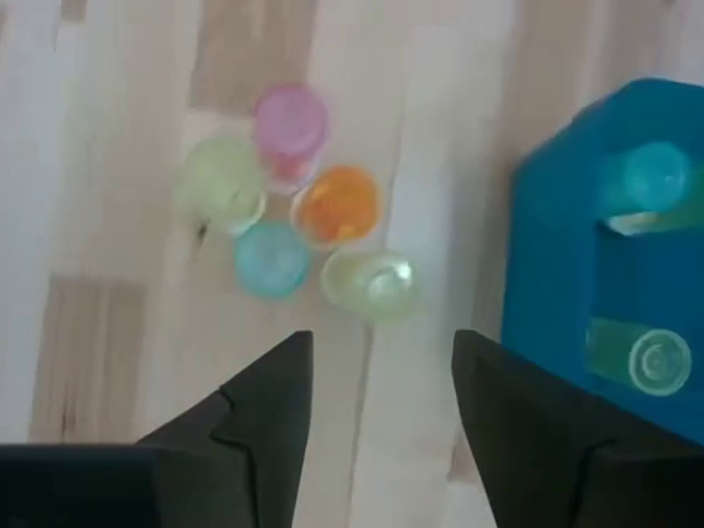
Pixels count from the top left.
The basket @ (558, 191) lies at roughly 173 millimetres from the camera.
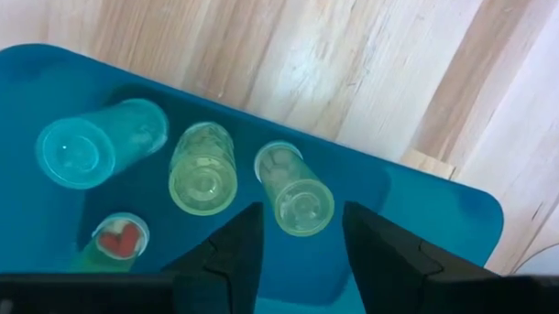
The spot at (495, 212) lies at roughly 121 millimetres from the camera.
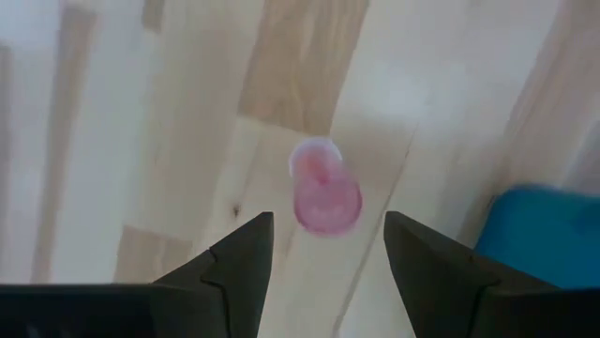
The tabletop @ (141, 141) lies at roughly 148 millimetres from the camera.
